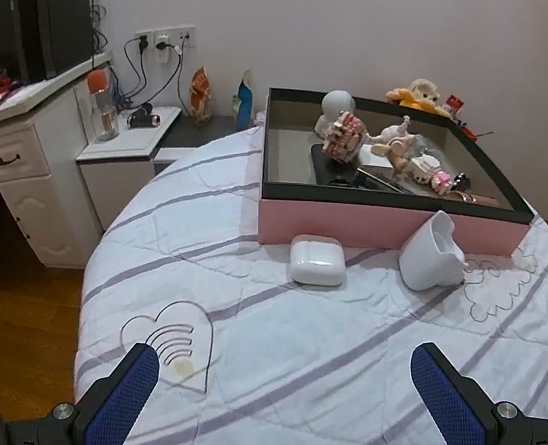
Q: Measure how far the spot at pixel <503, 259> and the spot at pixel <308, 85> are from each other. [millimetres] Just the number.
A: 1048
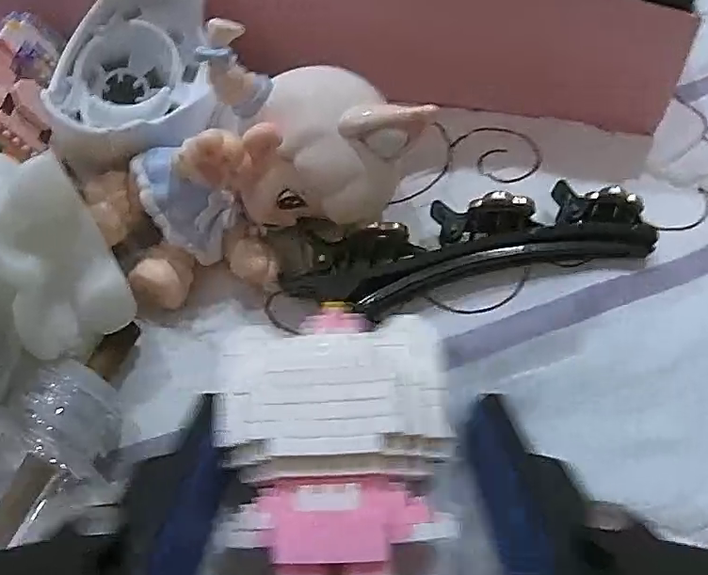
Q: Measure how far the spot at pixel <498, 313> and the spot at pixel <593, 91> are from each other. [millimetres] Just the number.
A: 75
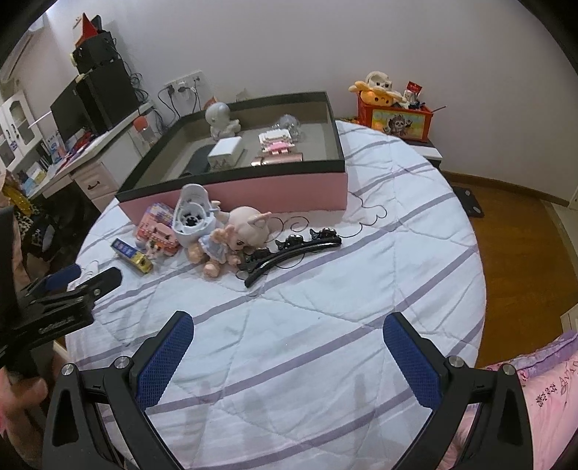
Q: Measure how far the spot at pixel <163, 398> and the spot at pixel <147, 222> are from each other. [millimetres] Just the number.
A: 170
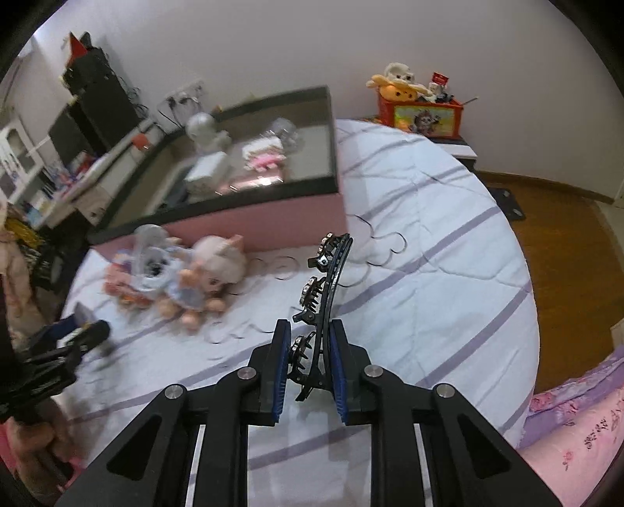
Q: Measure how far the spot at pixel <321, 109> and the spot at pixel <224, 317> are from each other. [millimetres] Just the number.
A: 293
